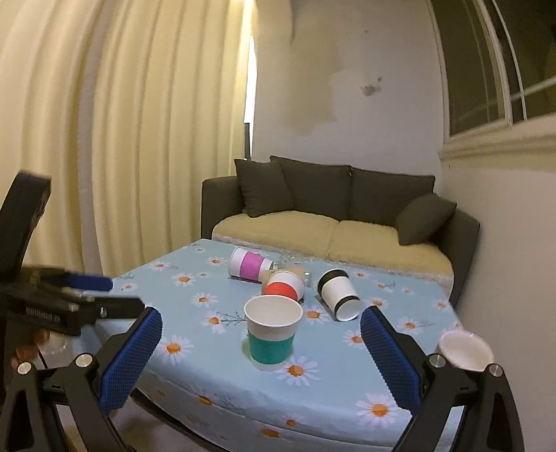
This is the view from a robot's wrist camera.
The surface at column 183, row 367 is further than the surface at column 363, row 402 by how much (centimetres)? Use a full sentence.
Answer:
Along the optical axis, the surface at column 183, row 367 lies beyond the surface at column 363, row 402 by 4.6cm.
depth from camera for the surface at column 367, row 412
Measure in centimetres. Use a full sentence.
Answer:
From where the picture was taken, the surface at column 367, row 412 is about 22.4cm away.
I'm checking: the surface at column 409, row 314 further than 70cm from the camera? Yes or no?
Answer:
no
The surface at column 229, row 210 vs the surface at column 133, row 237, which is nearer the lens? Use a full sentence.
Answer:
For the surface at column 229, row 210 versus the surface at column 133, row 237, closer to the camera is the surface at column 133, row 237.
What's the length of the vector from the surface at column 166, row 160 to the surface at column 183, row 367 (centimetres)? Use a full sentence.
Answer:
Going straight from the surface at column 166, row 160 to the surface at column 183, row 367 covers 110.1cm.
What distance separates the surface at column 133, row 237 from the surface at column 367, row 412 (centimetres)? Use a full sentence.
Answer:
The surface at column 367, row 412 lies at a distance from the surface at column 133, row 237 of about 111.6cm.
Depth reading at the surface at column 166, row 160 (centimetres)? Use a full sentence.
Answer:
Relative to the camera, the surface at column 166, row 160 sits at a depth of 114.0cm.
